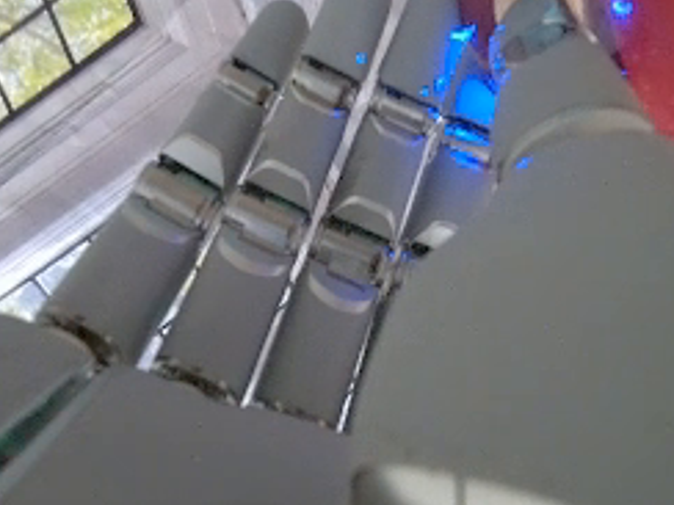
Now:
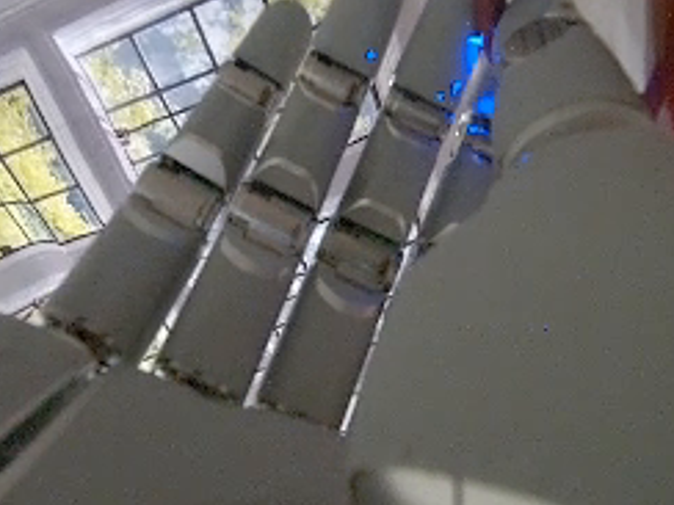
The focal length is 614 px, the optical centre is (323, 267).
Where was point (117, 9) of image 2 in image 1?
[15, 258]
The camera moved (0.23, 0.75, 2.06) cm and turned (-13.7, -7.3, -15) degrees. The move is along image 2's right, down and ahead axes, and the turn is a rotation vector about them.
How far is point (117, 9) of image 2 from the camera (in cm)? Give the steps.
Match in image 1: (15, 258)
Lens distortion: small, but non-square pixels can throw off triangulation
Estimated depth ≈ 56.6 cm
